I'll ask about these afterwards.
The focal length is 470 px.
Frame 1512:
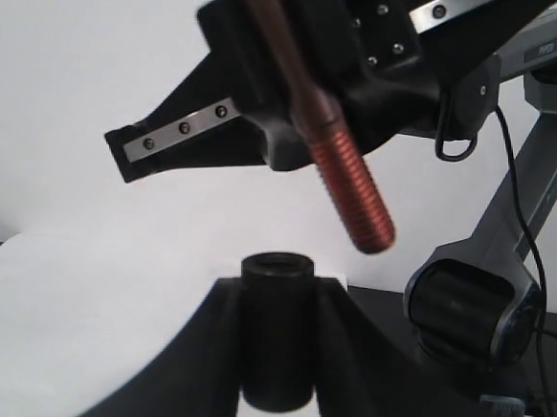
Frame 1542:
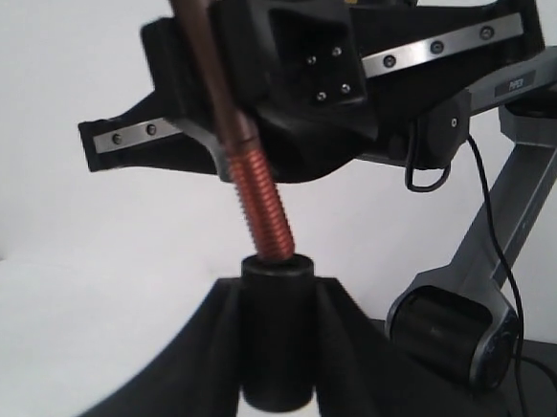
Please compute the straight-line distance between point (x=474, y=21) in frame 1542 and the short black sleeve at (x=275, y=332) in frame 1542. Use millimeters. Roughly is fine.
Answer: 119 mm
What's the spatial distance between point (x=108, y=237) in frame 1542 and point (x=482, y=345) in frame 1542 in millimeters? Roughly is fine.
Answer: 604 mm
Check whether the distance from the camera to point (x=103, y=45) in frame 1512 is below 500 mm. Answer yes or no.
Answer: no
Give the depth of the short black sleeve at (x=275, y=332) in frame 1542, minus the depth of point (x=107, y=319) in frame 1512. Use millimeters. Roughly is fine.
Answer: -503 mm
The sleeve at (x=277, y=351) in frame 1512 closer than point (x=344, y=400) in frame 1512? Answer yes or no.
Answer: no
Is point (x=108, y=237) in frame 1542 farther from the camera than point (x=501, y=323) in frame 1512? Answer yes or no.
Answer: yes
